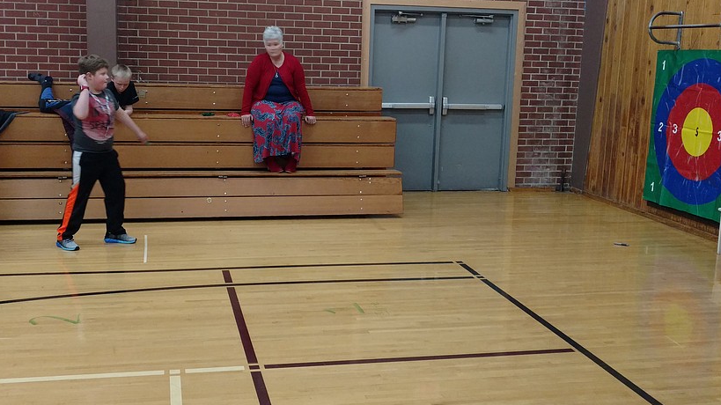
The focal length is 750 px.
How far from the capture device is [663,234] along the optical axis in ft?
22.1

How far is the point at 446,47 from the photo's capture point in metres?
8.48

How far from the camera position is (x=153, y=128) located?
662 centimetres

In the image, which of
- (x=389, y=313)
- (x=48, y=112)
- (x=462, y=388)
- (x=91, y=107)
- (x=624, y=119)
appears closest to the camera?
(x=462, y=388)

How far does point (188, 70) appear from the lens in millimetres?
7785

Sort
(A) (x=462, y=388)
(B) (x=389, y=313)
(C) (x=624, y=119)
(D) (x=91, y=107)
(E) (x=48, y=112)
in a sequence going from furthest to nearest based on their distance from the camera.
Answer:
1. (C) (x=624, y=119)
2. (E) (x=48, y=112)
3. (D) (x=91, y=107)
4. (B) (x=389, y=313)
5. (A) (x=462, y=388)

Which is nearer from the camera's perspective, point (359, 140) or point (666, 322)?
point (666, 322)

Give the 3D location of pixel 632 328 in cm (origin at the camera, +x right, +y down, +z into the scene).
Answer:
(151, 70, 428)

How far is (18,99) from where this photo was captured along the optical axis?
6.50 metres

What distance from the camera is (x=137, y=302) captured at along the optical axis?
14.4 ft

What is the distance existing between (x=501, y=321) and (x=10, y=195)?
4.29 meters

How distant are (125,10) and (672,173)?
5.54 meters

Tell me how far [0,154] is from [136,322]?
3094 millimetres

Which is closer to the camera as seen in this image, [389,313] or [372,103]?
[389,313]

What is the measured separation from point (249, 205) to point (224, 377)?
3.51m

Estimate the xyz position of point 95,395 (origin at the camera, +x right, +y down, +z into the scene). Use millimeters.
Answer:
(-1130, 823, 3186)

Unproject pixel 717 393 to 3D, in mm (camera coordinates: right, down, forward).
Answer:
(1595, 855, 3459)

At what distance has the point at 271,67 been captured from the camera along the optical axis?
668 centimetres

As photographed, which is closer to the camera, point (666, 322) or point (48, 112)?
point (666, 322)

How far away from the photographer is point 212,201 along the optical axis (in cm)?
674

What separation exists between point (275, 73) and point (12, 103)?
2.33 m

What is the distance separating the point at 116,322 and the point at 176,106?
3.28m

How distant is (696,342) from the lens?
4110 mm
